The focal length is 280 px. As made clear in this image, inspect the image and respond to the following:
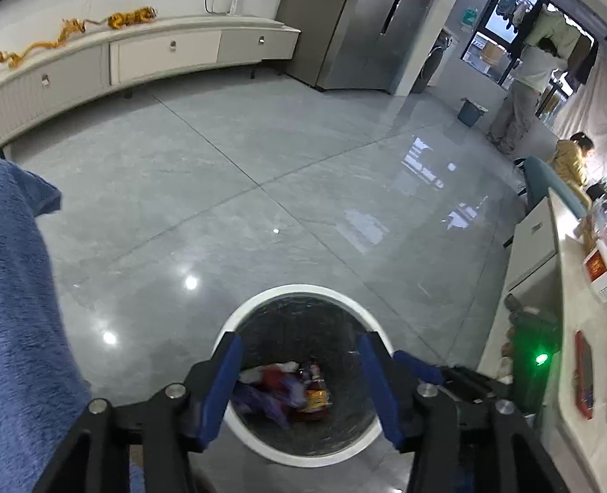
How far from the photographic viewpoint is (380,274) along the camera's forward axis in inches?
31.20

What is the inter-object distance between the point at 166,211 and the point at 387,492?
93.1 cm

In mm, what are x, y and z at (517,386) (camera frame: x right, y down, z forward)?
(126, 79, 109)

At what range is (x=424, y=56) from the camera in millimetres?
1898

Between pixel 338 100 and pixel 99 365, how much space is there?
70.86 inches

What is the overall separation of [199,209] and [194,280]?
236mm

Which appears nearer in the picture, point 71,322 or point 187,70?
point 71,322

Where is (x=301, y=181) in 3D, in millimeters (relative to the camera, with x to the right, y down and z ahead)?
(-9, -228, 956)

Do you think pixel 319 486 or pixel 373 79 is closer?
pixel 319 486

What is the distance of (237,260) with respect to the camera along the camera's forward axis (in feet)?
2.253

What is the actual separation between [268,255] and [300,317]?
33.4 cm

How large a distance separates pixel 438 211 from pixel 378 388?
3.959 ft

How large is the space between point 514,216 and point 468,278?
3.446 ft

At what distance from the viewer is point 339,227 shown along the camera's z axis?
86.4 centimetres

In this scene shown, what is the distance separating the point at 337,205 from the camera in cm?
92.6

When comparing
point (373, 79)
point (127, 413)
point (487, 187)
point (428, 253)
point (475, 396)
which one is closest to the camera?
point (127, 413)

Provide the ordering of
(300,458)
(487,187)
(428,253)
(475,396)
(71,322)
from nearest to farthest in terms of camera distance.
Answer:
(475,396) < (300,458) < (71,322) < (428,253) < (487,187)

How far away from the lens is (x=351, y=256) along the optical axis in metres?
0.802

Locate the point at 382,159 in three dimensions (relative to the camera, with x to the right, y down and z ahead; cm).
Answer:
(37.9, -42.4, 125.1)

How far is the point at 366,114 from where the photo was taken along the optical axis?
158.2 cm

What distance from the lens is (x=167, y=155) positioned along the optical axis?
34.24 inches

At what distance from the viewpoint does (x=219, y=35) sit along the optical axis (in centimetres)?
108.1

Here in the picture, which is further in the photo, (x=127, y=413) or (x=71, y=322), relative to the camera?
(x=71, y=322)
